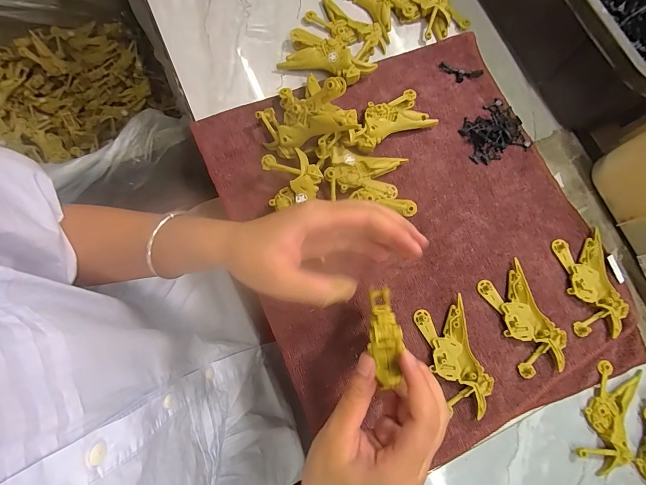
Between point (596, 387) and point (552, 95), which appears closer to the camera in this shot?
point (596, 387)

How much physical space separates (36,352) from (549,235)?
1.421ft

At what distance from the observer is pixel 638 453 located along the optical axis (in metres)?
0.307

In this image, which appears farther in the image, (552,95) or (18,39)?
(18,39)

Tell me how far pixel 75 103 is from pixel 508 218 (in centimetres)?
78.9

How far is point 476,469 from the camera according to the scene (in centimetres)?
30.1

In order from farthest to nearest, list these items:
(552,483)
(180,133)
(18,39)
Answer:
(18,39) > (180,133) > (552,483)

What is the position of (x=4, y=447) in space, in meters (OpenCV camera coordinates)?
(-0.153, 0.098, 0.159)

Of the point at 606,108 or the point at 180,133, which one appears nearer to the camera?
the point at 606,108

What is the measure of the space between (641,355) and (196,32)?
0.575 meters

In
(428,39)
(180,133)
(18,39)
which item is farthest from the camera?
(18,39)

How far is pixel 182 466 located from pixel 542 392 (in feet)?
1.064

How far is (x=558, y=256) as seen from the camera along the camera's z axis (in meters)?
0.342

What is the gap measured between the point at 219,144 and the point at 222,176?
35 millimetres

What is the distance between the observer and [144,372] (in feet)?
0.838

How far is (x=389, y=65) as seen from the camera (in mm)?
379

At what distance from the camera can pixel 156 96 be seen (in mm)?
676

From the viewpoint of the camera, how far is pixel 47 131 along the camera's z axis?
0.638 meters

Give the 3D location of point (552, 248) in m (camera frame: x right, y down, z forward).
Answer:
(0.238, 0.006, 0.344)

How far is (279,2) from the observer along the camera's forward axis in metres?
0.392

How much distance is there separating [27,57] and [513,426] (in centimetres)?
97.0

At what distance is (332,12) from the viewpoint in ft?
1.266

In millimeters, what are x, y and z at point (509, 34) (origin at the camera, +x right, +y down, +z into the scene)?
(223, -249, 396)
